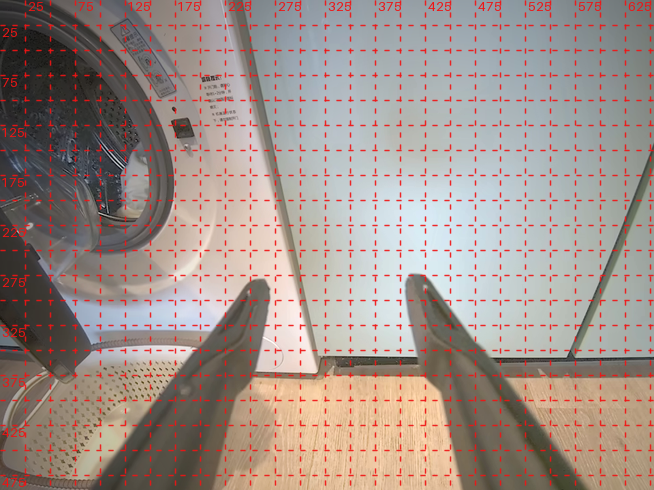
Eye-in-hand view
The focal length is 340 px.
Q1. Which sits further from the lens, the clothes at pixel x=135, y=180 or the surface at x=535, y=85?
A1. the clothes at pixel x=135, y=180

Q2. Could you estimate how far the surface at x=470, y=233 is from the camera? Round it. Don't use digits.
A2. forty-two centimetres

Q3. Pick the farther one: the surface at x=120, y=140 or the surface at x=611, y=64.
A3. the surface at x=120, y=140

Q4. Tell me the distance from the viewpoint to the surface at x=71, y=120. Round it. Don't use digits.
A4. sixty-four centimetres

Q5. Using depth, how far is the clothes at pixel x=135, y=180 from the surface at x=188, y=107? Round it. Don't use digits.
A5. thirty-one centimetres

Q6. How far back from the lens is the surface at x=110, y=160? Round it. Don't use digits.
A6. sixty-nine centimetres

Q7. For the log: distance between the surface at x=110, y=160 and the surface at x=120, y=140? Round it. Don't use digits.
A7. five centimetres

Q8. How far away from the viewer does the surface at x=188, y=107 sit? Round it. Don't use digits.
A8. thirty-nine centimetres

